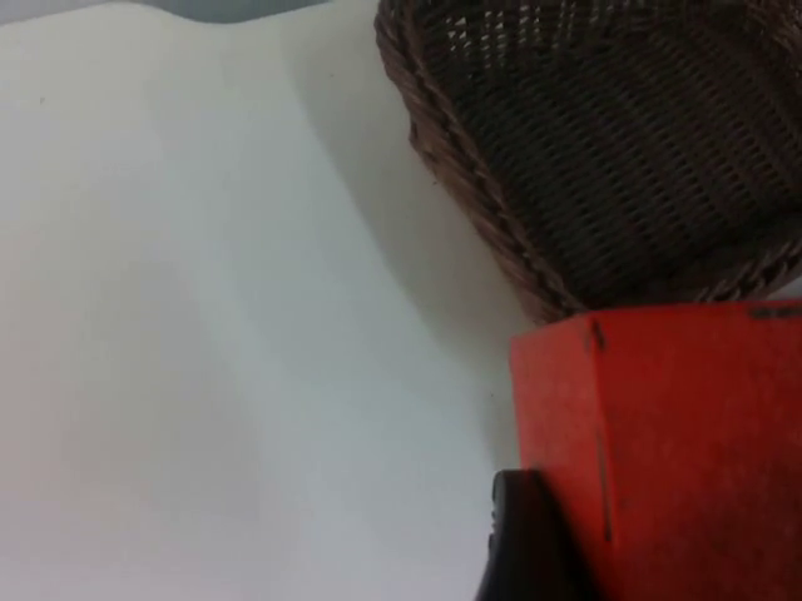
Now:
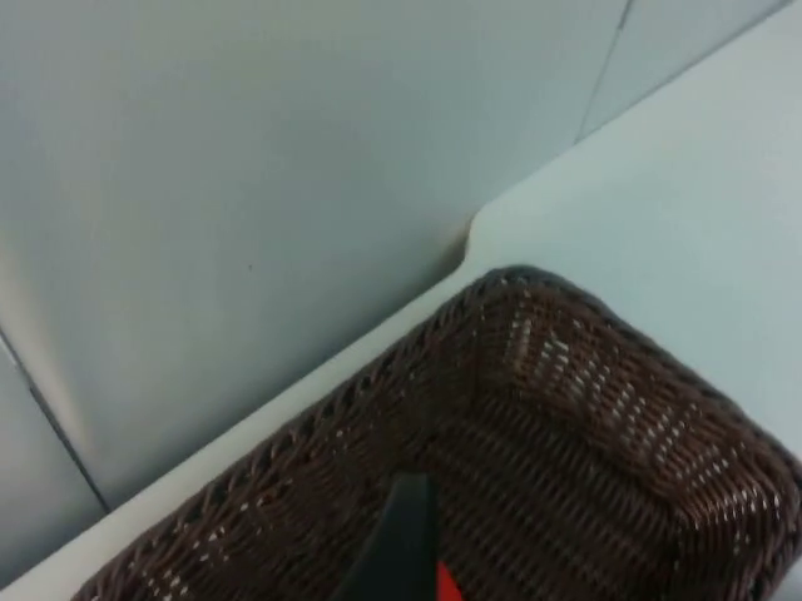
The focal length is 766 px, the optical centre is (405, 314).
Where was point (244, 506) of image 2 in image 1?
out of view
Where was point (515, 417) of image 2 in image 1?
[746, 36]
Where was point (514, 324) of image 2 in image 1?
out of view
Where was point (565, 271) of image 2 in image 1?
out of view
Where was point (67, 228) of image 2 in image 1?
out of view
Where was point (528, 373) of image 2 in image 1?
[771, 0]
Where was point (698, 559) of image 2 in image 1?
out of view
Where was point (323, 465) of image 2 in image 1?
out of view
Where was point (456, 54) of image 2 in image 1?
out of view
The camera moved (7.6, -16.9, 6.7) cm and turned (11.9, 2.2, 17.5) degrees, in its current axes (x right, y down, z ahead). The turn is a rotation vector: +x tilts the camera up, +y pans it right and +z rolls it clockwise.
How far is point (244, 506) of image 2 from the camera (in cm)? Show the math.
Match in image 1: out of view, so can't triangulate
Estimated depth ≈ 32.4 cm
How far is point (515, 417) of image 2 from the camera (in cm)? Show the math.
Match in image 1: (746, 36)
Lens distortion: small
Corrected for the turn = (746, 36) rotated by (-11.9, -2.2, -17.5) degrees = (624, 129)
Shift in y = 129 − 417 = -288 px
Pixels from centre = 129 − 314 = -185 px
Depth = (focal length × move down − pixels from centre × move ahead) / shift = (766 × (-16.9) − (-185) × 6.7) / (-288) = (-12945.4 − (-1239.5)) / (-288) = -11705.9 / (-288) = 40.6 cm
